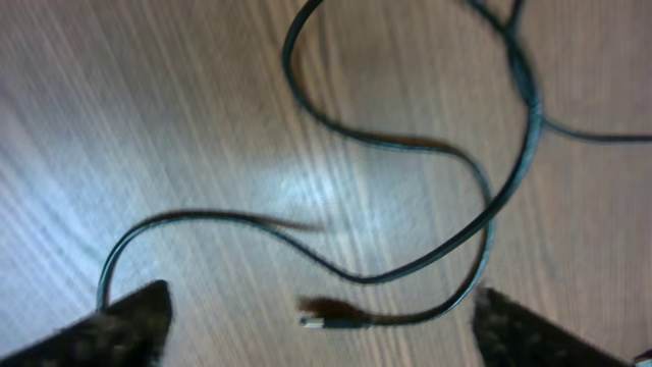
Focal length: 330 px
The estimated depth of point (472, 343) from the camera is 0.259 meters.
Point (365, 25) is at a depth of 0.178 meters.
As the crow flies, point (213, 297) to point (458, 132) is 0.187 meters.
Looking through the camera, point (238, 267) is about 0.207 meters away.
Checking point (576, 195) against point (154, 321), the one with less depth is point (154, 321).
